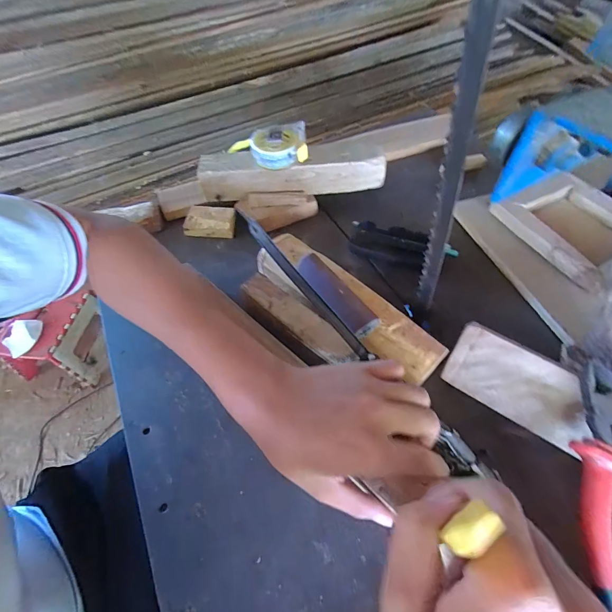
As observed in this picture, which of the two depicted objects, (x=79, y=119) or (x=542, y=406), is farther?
(x=79, y=119)

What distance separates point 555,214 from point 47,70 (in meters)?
1.479

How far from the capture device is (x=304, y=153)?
0.404 metres

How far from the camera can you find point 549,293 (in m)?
0.412

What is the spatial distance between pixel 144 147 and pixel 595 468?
56.54 inches

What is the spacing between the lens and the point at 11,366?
3.500 ft

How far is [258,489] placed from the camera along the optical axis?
281 mm

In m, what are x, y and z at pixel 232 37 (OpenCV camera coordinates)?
(-0.248, -0.903, 1.100)

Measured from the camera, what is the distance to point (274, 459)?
0.737ft

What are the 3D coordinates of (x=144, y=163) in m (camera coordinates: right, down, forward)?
(-0.581, -0.515, 1.176)

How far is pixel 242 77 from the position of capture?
1192mm

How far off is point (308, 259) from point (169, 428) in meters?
0.214

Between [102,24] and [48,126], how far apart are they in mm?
381

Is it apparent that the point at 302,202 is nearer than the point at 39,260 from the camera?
No

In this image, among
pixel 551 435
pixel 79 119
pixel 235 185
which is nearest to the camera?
pixel 551 435

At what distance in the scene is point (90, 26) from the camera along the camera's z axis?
1074mm

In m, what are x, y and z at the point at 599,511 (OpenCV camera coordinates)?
(0.206, 0.145, 0.230)

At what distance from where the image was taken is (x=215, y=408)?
12.71 inches

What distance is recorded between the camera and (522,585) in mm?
113

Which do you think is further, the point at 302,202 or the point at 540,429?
the point at 302,202

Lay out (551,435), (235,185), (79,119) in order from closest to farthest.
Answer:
(551,435) < (235,185) < (79,119)

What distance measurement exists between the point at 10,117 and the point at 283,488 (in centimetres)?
150.2

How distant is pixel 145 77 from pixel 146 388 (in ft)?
4.187
